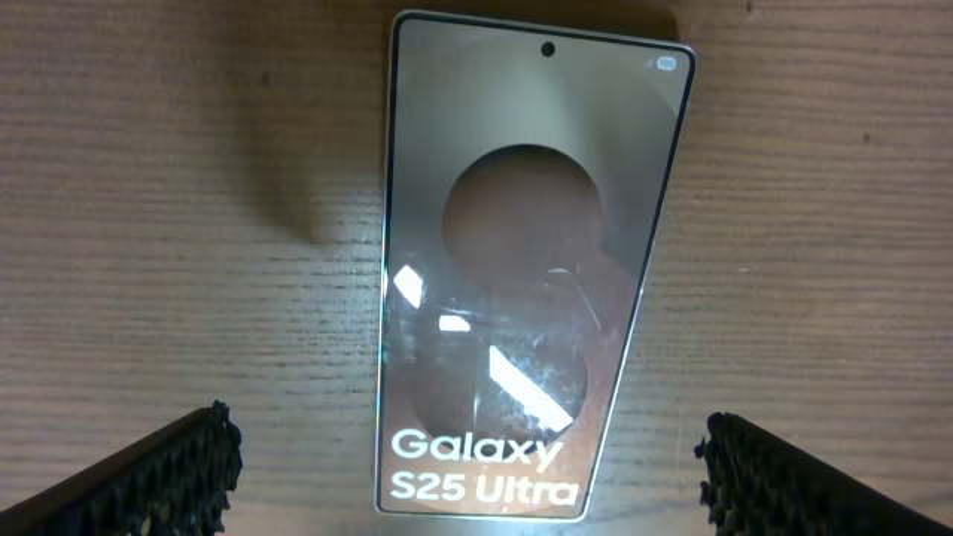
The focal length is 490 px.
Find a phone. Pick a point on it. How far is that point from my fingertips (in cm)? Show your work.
Where the fingertips would meet: at (475, 440), depth ≈ 9.5 cm
Phone: at (538, 110), depth ≈ 12.8 cm
Forward = object depth − fingertip depth = 12.8 − 9.5 = 3.3 cm
Right of the fingertips ≈ 1.6 cm
Down from the fingertips ≈ -7.6 cm
Straight-line distance = √(forward² + right² + down²) = √(3.3² + 1.6² + (-7.6)²) = 8.4 cm
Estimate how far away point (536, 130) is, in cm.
13.0
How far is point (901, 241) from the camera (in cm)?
16.0
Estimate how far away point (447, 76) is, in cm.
12.4
